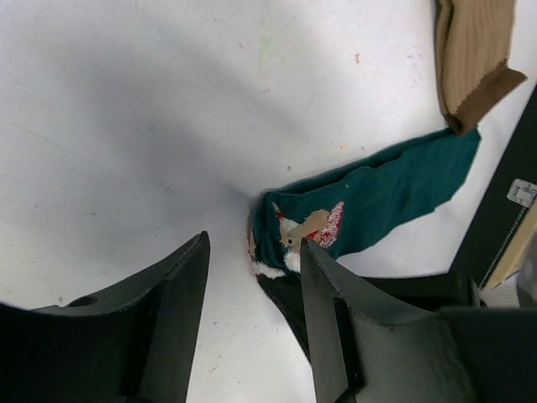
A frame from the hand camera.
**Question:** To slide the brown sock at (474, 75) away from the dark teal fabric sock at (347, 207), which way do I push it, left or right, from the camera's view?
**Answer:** Right.

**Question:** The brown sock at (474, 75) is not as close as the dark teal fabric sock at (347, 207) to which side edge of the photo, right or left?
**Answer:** Left.

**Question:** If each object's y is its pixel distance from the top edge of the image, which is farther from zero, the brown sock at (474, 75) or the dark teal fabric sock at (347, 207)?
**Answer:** The dark teal fabric sock.

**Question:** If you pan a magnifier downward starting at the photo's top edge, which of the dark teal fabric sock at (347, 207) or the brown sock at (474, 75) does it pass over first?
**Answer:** The brown sock.

